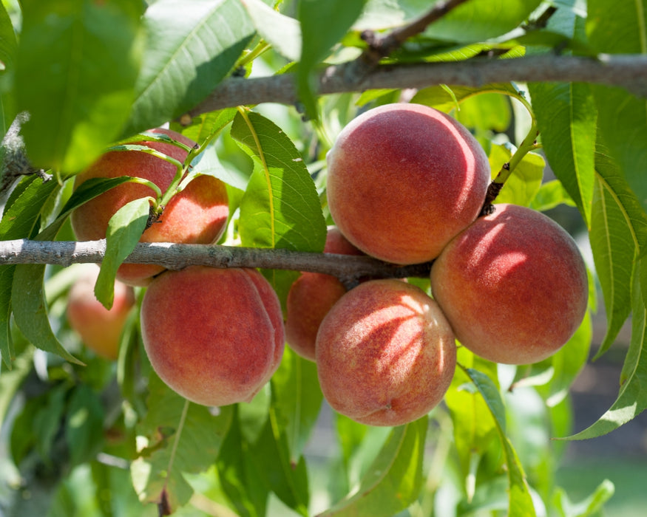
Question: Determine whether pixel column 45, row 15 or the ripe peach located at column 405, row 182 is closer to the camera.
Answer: pixel column 45, row 15

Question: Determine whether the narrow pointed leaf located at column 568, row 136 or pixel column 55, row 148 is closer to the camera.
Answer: pixel column 55, row 148

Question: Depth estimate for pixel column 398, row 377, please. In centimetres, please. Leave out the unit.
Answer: 43.8

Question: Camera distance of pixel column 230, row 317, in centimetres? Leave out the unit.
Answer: 44.9

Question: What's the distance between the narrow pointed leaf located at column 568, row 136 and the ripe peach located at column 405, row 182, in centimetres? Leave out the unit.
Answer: 7.7

